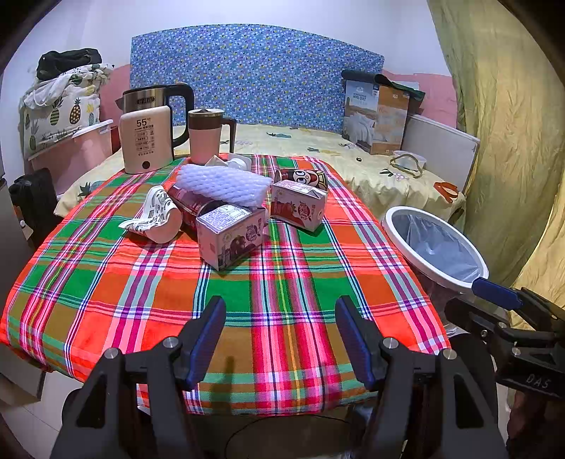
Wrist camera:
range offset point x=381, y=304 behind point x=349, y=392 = 3.0in
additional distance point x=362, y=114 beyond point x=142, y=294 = 40.9in
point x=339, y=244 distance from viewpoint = 11.3in
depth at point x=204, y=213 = 9.7in
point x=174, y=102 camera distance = 46.3in
